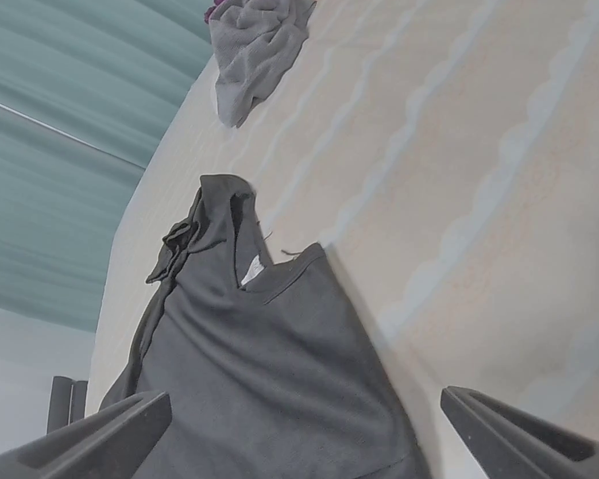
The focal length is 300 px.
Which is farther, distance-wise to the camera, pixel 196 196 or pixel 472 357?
pixel 196 196

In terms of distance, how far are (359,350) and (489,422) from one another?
8.8cm

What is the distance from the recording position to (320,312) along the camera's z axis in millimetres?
176

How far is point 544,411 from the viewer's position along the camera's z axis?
0.08 meters

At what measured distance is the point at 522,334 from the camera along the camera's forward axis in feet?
0.33

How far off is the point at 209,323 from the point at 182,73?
1.53 metres

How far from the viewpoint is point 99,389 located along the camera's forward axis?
2.126 ft

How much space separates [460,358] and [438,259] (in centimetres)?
4.9

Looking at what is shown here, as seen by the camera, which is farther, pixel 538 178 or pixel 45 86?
pixel 45 86

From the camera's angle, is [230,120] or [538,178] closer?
[538,178]

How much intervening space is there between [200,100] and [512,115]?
875mm

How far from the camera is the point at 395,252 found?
0.531ft

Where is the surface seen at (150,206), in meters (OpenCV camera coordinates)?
(-0.428, -0.096, 0.796)

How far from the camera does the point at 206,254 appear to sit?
13.89 inches

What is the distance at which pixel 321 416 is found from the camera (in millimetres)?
148

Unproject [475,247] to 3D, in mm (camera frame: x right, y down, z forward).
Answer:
(83, 4, 128)

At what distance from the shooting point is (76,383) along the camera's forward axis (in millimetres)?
1825

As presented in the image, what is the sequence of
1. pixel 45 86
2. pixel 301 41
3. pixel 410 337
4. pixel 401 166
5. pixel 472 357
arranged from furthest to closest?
pixel 45 86, pixel 301 41, pixel 401 166, pixel 410 337, pixel 472 357

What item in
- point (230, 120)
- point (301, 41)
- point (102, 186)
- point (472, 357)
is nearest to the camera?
point (472, 357)

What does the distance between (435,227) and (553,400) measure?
0.319 feet

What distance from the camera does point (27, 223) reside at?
1491mm

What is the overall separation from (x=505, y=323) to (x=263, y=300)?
0.544 feet

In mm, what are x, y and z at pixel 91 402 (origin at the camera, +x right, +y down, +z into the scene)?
(-624, 485, 703)
